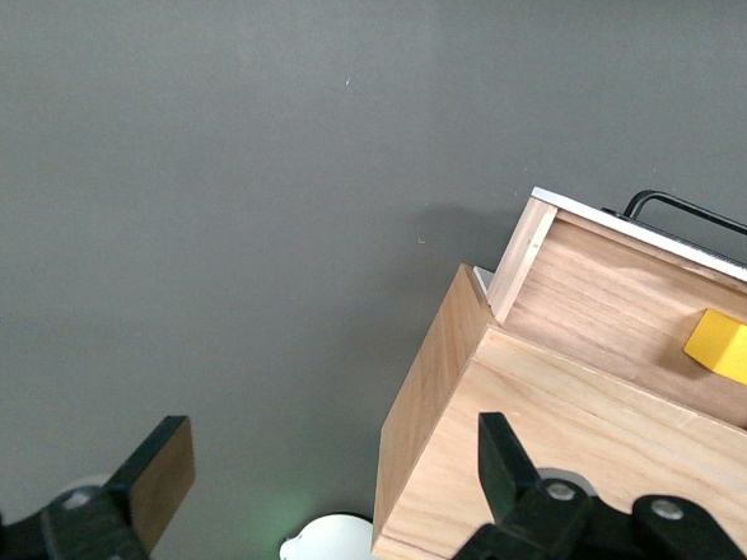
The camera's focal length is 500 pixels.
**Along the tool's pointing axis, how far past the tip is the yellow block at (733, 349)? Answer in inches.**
10.3 inches

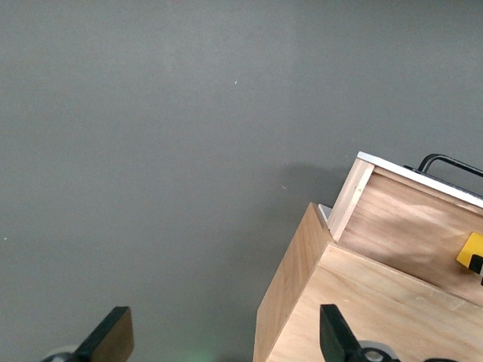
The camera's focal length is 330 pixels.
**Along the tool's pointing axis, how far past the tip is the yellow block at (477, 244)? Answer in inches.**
11.3 inches

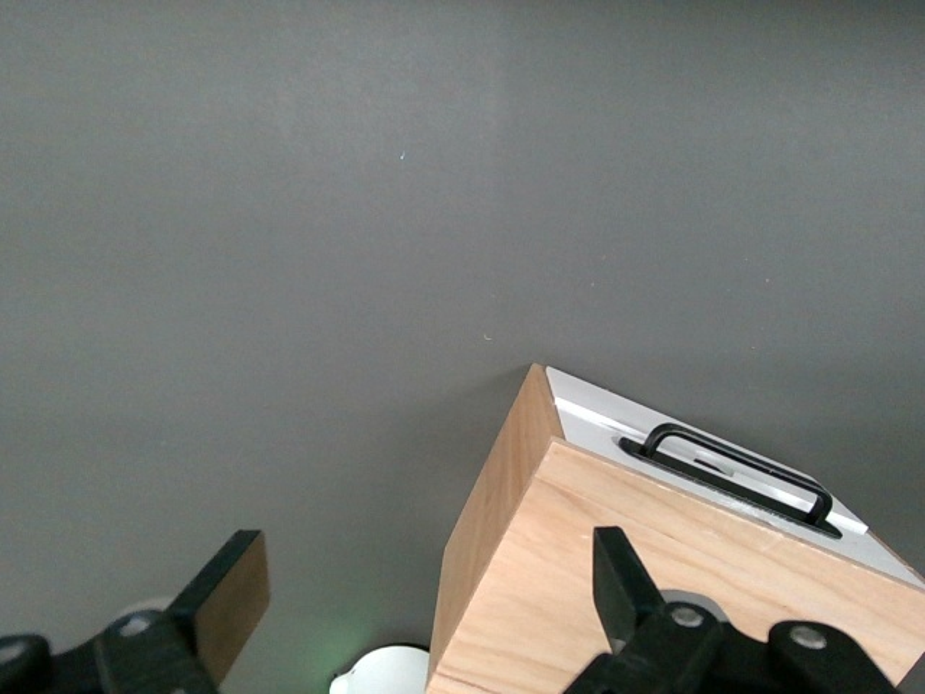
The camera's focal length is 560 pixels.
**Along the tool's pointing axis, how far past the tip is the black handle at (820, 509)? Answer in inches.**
11.4 inches

